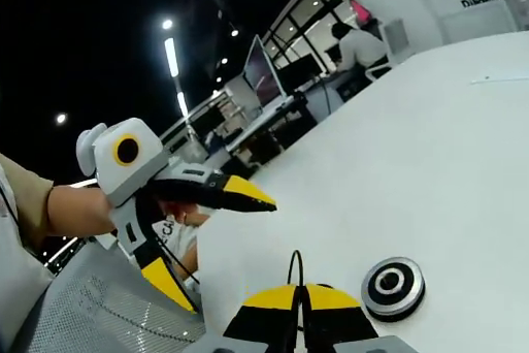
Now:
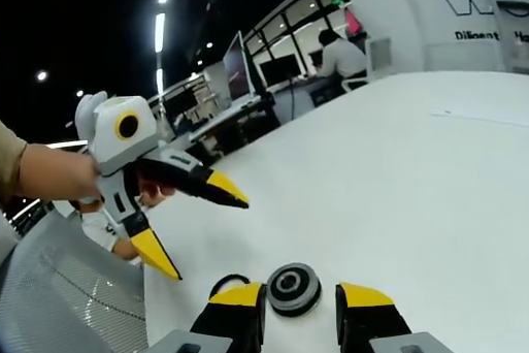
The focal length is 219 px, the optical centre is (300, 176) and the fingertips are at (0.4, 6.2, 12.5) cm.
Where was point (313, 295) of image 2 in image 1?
[419, 296]
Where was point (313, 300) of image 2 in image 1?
[418, 302]
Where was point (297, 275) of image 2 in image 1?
[400, 273]
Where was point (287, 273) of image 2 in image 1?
[384, 271]
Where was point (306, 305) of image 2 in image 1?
[410, 307]
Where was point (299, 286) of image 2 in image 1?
[403, 286]
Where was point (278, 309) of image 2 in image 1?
[379, 314]
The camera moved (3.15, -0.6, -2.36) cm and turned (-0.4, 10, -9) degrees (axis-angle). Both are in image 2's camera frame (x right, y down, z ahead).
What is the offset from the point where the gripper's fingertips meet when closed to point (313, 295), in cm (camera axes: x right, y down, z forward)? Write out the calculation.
In image 1: (419, 296)
Lens distortion: too large to triangulate
Depth by eye ~ 14.1 cm
Right of the camera ~ 1.0 cm
Down from the camera ~ 8.6 cm
Offset = (right, down, depth) - fingertips = (1.0, 8.6, 14.1) - (0.4, 6.2, 12.5) = (0.6, 2.4, 1.6) cm
Would closing now pinch that exact spot? no
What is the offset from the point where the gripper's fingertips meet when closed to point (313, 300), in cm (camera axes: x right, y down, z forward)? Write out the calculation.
In image 1: (418, 302)
Lens distortion: too large to triangulate
Depth by eye ~ 14.2 cm
Right of the camera ~ 1.0 cm
Down from the camera ~ 9.1 cm
Offset = (right, down, depth) - fingertips = (1.0, 9.1, 14.2) - (0.4, 6.2, 12.5) = (0.6, 2.9, 1.7) cm
Would closing now pinch that exact spot? no
